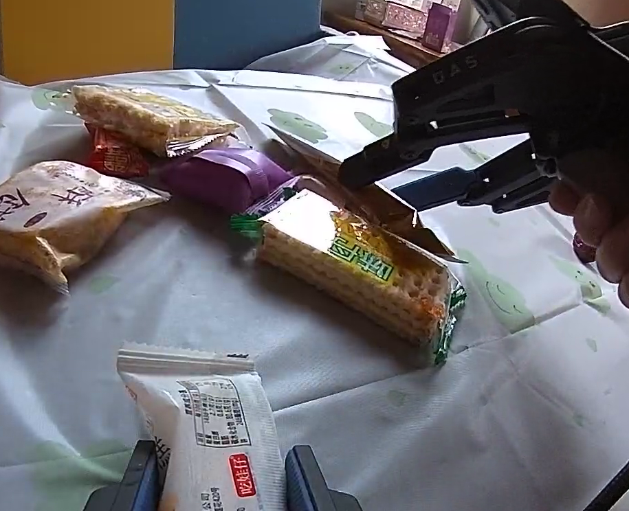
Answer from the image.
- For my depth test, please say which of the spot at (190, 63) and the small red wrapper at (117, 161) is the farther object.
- the spot at (190, 63)
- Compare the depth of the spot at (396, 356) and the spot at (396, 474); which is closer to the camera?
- the spot at (396, 474)
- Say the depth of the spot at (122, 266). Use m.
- 0.169 m
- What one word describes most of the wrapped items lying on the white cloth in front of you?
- Snacks
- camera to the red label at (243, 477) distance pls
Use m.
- 0.093 m
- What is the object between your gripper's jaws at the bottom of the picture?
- It is a white packet with printed text on it.
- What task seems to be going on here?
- Packaged snacks seem to be getting picked up with grippers.
